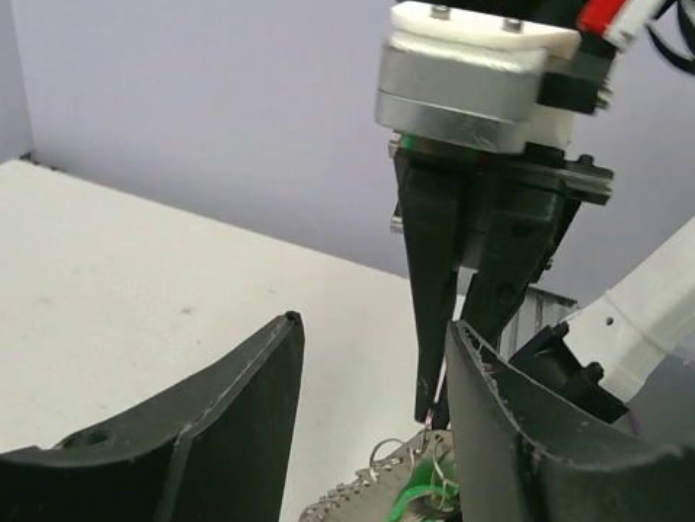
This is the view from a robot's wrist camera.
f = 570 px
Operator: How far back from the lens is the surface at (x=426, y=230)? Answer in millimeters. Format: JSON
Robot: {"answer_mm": 209}
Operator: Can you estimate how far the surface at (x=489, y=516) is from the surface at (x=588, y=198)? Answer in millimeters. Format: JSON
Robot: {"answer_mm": 142}
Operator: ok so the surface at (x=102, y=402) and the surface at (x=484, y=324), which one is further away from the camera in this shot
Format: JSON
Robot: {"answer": "surface at (x=102, y=402)"}
